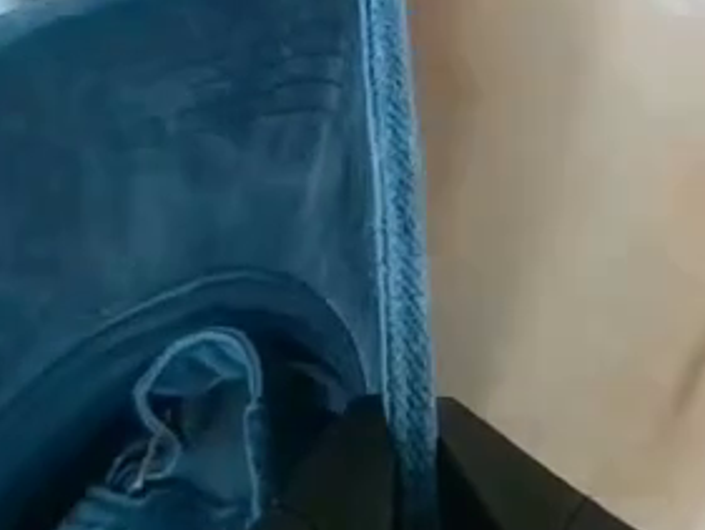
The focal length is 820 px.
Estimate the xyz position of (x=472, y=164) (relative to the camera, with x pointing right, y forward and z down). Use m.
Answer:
(0.025, 0.172, -0.021)

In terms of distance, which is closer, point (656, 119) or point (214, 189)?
point (656, 119)

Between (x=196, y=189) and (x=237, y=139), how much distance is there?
1.5 centimetres

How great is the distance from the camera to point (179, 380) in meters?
0.18

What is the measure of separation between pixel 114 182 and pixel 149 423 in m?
0.06

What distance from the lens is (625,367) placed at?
0.17 metres

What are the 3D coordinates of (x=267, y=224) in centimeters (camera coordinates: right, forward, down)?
(-1.9, 17.9, -0.9)

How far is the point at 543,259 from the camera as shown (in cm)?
17.1

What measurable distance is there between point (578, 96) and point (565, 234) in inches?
1.09

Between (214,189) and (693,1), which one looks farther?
(214,189)

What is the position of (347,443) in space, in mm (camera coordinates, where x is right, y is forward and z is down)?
(-1, 89, 19)

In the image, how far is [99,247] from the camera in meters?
0.19

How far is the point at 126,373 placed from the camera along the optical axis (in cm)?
18.6

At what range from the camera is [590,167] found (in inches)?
6.26

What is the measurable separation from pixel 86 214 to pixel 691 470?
14.3cm

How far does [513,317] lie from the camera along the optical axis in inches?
7.08

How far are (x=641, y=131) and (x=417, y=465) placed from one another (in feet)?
0.29

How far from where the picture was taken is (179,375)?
0.602ft

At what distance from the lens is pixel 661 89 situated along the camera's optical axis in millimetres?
147

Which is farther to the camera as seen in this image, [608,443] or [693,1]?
[608,443]
